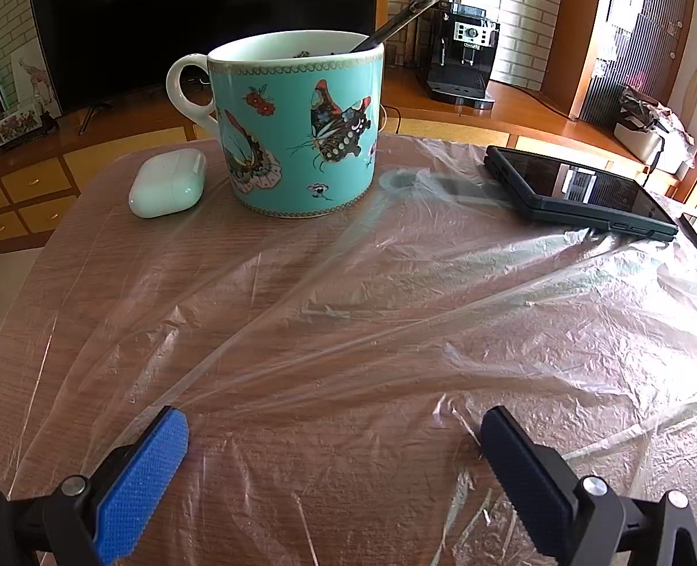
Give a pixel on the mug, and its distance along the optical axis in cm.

column 299, row 126, 13.9 cm

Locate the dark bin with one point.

no dark bin in view

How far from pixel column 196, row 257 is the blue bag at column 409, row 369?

no blue bag visible

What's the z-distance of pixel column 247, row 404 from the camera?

11.2 cm

